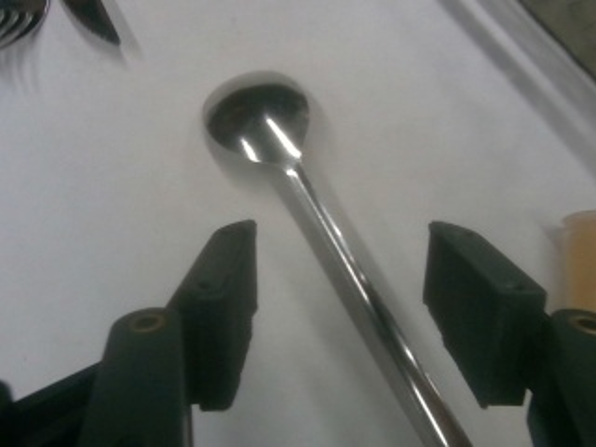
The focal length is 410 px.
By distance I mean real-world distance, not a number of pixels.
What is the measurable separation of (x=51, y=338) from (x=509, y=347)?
0.139 meters

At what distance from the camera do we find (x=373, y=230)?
0.459 ft

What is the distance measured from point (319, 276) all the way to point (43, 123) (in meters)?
0.124

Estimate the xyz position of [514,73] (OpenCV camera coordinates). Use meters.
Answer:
(0.083, -0.058, 0.153)

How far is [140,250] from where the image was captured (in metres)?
0.143

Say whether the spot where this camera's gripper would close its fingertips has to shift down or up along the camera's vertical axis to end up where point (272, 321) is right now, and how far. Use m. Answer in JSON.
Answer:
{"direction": "down", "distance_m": 0.026}

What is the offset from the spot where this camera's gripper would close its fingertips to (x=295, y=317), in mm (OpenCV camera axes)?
(-12, 24, 21)

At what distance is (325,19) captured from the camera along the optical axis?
16.6cm

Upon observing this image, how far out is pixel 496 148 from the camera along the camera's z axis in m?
0.145

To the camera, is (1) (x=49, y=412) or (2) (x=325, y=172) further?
(2) (x=325, y=172)

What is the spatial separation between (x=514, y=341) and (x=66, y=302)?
13.7cm

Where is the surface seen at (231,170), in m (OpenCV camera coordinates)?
(-0.024, -0.019, 0.150)

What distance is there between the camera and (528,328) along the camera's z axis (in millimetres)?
68

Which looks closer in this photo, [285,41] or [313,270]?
[313,270]

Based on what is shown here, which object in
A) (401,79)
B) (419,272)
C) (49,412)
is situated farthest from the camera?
(401,79)

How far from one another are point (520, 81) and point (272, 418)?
5.91 inches

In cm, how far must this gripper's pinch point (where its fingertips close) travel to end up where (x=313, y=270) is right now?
2.7

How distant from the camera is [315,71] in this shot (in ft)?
0.522

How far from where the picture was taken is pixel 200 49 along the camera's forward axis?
0.166 metres

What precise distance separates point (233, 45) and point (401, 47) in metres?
0.067

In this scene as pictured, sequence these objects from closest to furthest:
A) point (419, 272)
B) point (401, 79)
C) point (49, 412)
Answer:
point (49, 412)
point (419, 272)
point (401, 79)

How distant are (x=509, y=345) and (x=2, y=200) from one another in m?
0.172

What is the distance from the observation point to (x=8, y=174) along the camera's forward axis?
0.156 metres

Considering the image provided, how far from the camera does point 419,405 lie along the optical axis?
123 millimetres

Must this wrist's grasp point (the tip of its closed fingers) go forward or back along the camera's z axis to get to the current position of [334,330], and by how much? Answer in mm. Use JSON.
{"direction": "forward", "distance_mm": 19}

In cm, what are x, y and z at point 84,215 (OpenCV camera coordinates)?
(-7.8, -0.3, 14.9)
